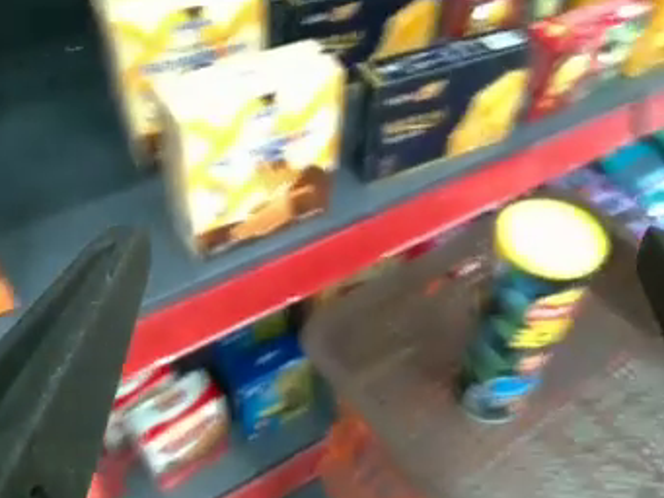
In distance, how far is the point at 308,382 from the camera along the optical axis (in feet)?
2.628

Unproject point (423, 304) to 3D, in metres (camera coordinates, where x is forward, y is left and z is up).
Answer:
(0.601, -0.085, -0.052)

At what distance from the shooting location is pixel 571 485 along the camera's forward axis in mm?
525

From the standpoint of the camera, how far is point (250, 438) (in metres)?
0.810

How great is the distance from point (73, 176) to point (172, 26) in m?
0.155

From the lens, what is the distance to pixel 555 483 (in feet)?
1.725

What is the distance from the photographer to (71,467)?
90 mm

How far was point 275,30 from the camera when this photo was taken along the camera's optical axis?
57.0cm

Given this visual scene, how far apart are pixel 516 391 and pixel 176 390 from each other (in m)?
0.376

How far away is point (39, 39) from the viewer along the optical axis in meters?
0.576

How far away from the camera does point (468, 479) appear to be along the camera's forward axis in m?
0.523

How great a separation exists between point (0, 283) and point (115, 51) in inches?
7.12

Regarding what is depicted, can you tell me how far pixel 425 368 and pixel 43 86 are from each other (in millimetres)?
432

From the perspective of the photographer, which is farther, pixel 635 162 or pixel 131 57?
pixel 635 162

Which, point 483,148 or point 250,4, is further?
point 483,148

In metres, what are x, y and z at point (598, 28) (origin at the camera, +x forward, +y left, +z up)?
(0.579, -0.241, 0.200)

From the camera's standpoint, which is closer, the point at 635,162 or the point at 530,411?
the point at 530,411

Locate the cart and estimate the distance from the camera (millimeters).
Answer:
(649, 477), 533 millimeters
